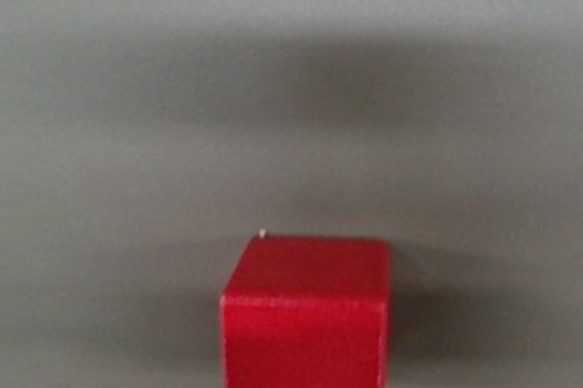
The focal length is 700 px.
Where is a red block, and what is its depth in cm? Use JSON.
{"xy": [302, 336], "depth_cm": 20.2}
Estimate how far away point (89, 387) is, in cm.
26.4
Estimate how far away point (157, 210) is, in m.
0.243
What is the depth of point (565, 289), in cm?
24.8
